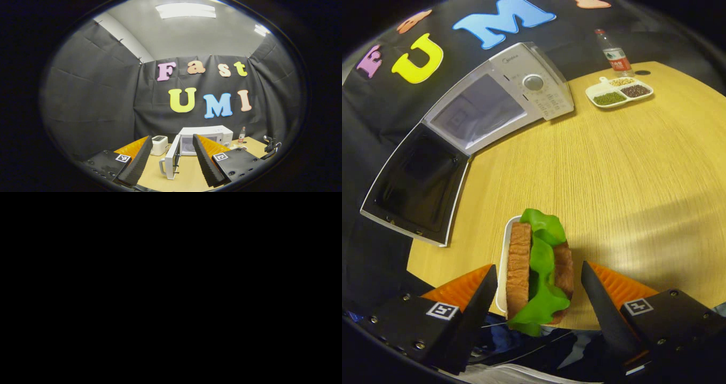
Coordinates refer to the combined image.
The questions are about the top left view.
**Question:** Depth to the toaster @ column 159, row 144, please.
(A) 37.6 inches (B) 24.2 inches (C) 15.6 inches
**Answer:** (B)

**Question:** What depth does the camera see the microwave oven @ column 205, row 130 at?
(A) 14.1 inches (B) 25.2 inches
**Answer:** (B)

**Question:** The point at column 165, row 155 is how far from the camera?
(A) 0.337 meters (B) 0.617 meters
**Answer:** (B)

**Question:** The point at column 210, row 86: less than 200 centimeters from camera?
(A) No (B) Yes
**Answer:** (B)

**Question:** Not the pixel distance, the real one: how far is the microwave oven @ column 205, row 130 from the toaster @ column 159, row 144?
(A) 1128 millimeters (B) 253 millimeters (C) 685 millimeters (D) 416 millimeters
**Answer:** (D)

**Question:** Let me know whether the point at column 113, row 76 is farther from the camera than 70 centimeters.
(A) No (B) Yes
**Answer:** (B)

